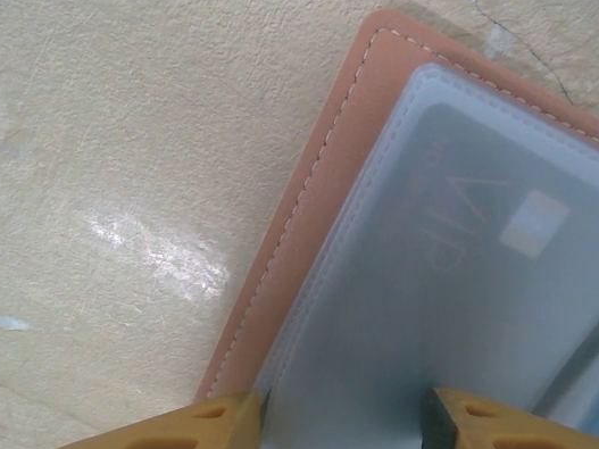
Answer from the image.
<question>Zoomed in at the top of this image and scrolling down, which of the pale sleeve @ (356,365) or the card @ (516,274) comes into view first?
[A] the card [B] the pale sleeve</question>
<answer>A</answer>
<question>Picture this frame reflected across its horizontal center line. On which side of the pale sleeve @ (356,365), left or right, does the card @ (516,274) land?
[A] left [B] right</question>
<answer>B</answer>
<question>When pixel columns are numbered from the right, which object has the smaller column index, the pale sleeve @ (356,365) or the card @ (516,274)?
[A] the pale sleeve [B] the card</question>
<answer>B</answer>
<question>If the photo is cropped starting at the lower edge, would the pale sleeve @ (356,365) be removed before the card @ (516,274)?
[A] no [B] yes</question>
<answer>B</answer>
